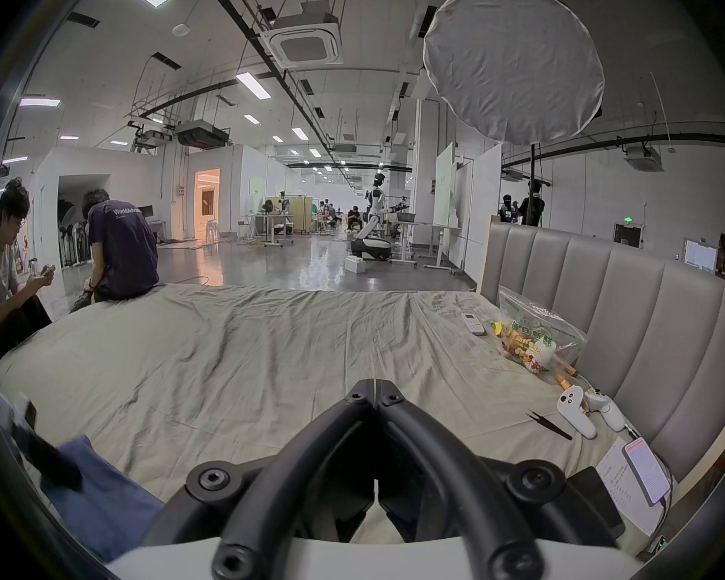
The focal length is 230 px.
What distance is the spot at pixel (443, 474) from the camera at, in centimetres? 4.7 cm
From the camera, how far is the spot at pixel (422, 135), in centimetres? 492.9 cm
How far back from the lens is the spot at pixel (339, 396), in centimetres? 43.1 cm
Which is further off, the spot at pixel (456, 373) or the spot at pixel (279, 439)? the spot at pixel (456, 373)
